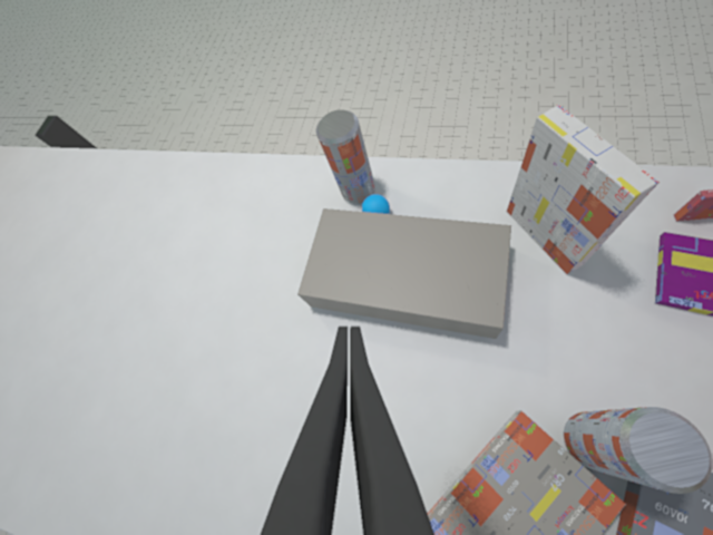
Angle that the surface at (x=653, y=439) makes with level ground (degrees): 0
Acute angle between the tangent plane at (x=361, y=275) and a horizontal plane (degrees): 0
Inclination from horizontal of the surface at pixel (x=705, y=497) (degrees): 0
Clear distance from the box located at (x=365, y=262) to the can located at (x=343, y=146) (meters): 0.04
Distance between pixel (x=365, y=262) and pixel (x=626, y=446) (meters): 0.29
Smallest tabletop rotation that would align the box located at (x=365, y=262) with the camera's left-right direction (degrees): 13
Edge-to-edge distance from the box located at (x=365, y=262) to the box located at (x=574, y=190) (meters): 0.03
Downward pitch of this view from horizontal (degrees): 64
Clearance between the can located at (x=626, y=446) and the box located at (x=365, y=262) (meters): 0.10
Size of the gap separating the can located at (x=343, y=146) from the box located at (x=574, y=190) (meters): 0.19
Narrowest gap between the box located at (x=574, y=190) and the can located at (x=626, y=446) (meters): 0.15
